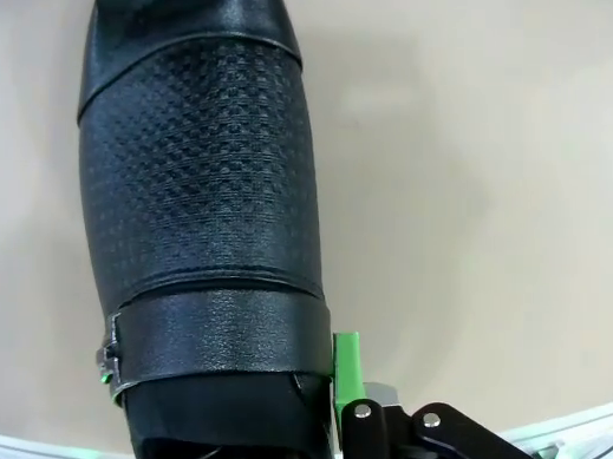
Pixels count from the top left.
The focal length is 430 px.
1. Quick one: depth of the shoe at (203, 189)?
11.1 centimeters.
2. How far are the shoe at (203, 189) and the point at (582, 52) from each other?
18.6 centimeters.
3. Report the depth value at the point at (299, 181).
12.3 centimeters.
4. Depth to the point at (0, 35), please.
14.6 centimeters.
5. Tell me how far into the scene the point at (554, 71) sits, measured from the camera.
16.8 centimeters.
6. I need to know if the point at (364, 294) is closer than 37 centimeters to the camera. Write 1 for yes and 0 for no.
1
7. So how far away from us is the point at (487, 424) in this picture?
23.2 centimeters.
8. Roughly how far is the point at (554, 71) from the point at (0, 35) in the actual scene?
25.7 centimeters.
